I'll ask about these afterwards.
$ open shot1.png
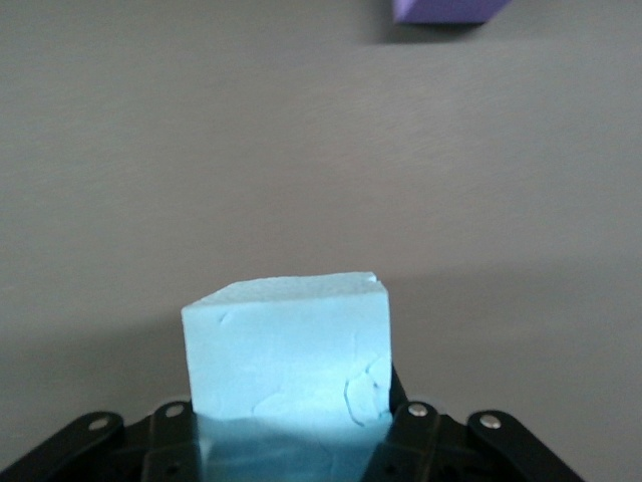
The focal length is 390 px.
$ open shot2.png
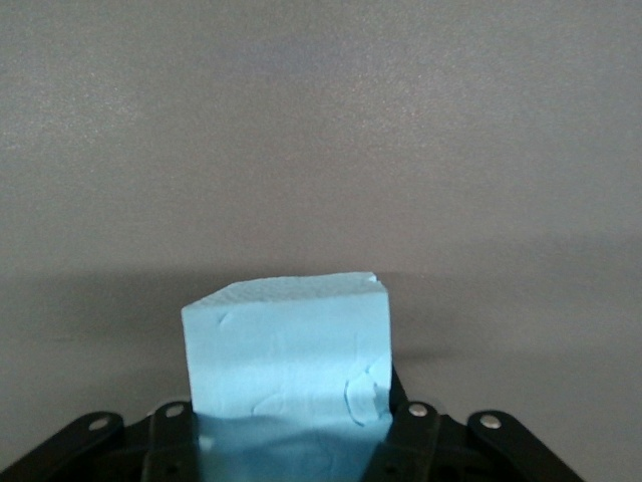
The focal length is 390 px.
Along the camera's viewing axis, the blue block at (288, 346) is 11.2 cm out.
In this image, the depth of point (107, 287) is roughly 17.9 cm.
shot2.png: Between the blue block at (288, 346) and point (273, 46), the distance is 12.8 cm.
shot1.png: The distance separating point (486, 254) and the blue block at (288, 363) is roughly 19.3 cm.
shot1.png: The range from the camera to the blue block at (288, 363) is 11.2 cm.
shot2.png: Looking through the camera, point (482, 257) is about 18.3 cm away.
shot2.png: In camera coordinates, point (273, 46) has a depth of 16.7 cm.
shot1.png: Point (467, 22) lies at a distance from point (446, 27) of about 1.4 cm.
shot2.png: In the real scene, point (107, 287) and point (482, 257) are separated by 17.6 cm, point to point.
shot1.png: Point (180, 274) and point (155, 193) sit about 5.0 cm from each other.
